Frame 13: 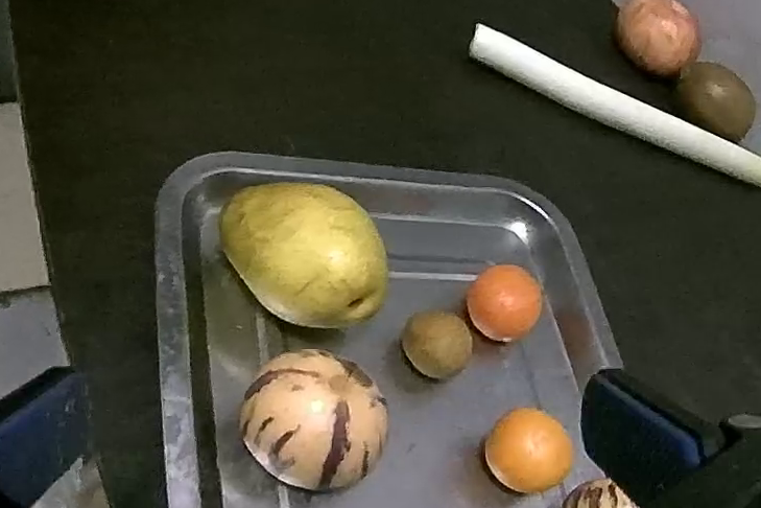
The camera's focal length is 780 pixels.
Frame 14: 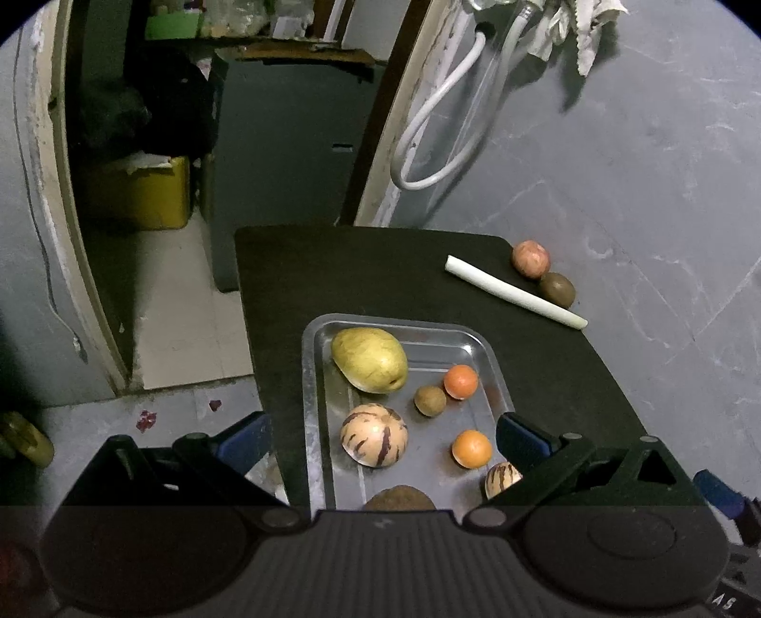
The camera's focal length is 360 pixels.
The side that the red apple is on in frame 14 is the right.
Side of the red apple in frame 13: right.
